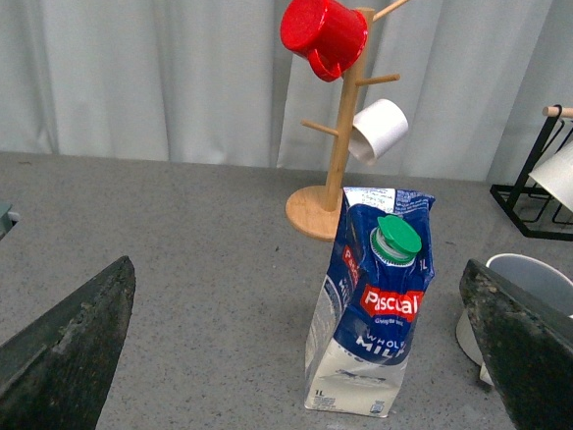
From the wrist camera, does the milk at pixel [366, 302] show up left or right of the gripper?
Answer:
right
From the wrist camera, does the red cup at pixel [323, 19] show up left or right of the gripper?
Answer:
right
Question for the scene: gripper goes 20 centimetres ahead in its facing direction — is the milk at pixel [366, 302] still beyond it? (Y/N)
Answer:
N
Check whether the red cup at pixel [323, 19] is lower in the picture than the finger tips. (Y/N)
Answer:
N
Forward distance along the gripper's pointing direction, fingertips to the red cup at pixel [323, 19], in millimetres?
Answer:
341
